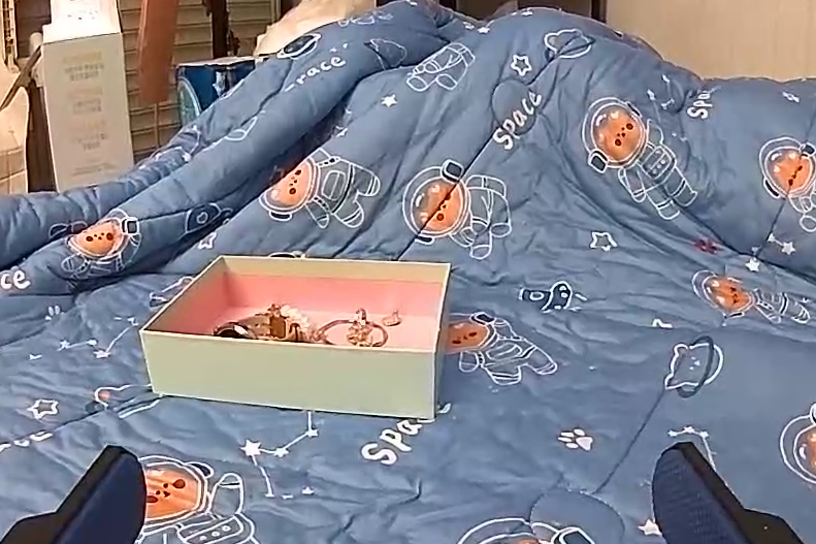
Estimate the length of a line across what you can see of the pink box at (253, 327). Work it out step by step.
Physical size ≈ 21.9 cm
Endpoints: (150, 320), (439, 341)
Size in pixels = sqrt((439 - 150)^2 + (341 - 320)^2) = 290 px
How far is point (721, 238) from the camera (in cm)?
58.4
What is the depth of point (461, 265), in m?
0.60
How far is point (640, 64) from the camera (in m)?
0.64
